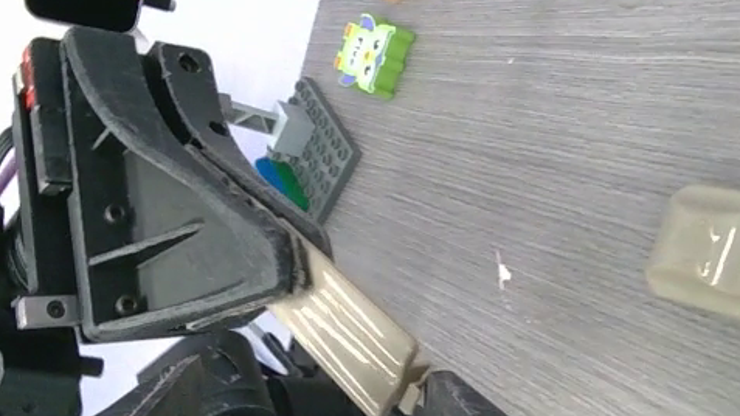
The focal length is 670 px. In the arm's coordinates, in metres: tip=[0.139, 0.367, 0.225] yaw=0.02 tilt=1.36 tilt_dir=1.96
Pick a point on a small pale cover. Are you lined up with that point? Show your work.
Small pale cover: at (345, 340)
Spot straight below the gripper: (350, 387)
Error right in the picture ≈ 0.002 m
Error up in the picture ≈ 0.011 m
Picture right, in the arm's axes = (cos(yaw), sin(yaw)) = (cos(0.02), sin(0.02)) = (1.000, 0.020)
Picture up, in the arm's axes = (-sin(yaw), cos(yaw)) = (-0.020, 1.000)
Move = error right · picture right + error up · picture up = 0.002 · (1.000, 0.020) + 0.011 · (-0.020, 1.000) = (0.002, 0.011) m
Goal = tip + move = (0.139, 0.367) + (0.002, 0.011) = (0.141, 0.378) m
Length of the move = √(0.002² + 0.011²) = 0.011 m
Lined up (within 0.02 m)? 0.011 < 0.02, so yes
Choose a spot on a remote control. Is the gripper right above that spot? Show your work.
Remote control: at (733, 267)
Spot straight below the gripper: (350, 387)
Error right in the picture ≈ 0.001 m
Error up in the picture ≈ 0.060 m
Picture right, in the arm's axes = (cos(yaw), sin(yaw)) = (cos(0.02), sin(0.02)) = (1.000, 0.020)
Picture up, in the arm's axes = (-sin(yaw), cos(yaw)) = (-0.020, 1.000)
Move = error right · picture right + error up · picture up = 0.001 · (1.000, 0.020) + 0.060 · (-0.020, 1.000) = (0.000, 0.060) m
Goal = tip + move = (0.139, 0.367) + (0.000, 0.060) = (0.139, 0.427) m
Length of the move = √(0.000² + 0.060²) = 0.060 m
Lined up (within 0.02 m)? 0.060 ≥ 0.02, so no
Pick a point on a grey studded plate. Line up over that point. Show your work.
Grey studded plate: at (321, 135)
Spot straight below the gripper: (350, 387)
Error right in the picture ≈ -0.299 m
Error up in the picture ≈ 0.261 m
Picture right, in the arm's axes = (cos(yaw), sin(yaw)) = (cos(0.02), sin(0.02)) = (1.000, 0.020)
Picture up, in the arm's axes = (-sin(yaw), cos(yaw)) = (-0.020, 1.000)
Move = error right · picture right + error up · picture up = -0.299 · (1.000, 0.020) + 0.261 · (-0.020, 1.000) = (-0.304, 0.255) m
Goal = tip + move = (0.139, 0.367) + (-0.304, 0.255) = (-0.165, 0.622) m
Length of the move = √((-0.304)² + 0.255²) = 0.397 m
Lined up before the move (within 0.02 m)? 0.397 ≥ 0.02, so no
